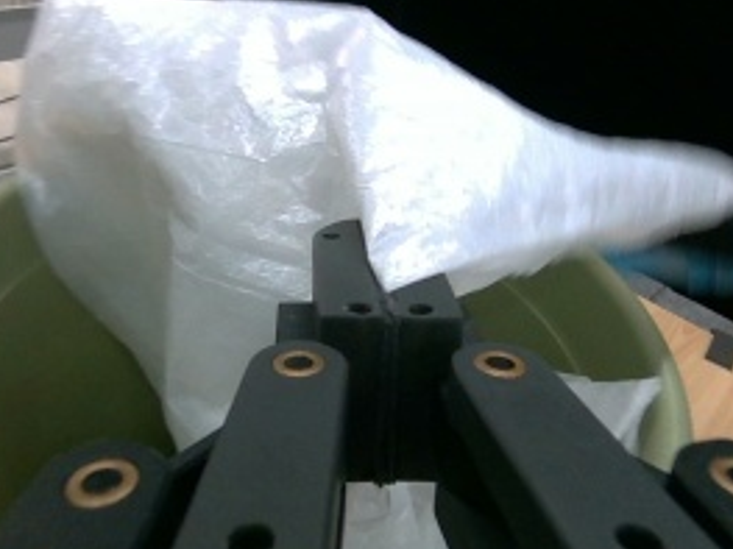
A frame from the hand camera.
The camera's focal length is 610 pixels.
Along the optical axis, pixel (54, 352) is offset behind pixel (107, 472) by 157mm.
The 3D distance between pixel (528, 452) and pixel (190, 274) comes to 108mm.
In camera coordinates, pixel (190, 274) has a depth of 150mm.
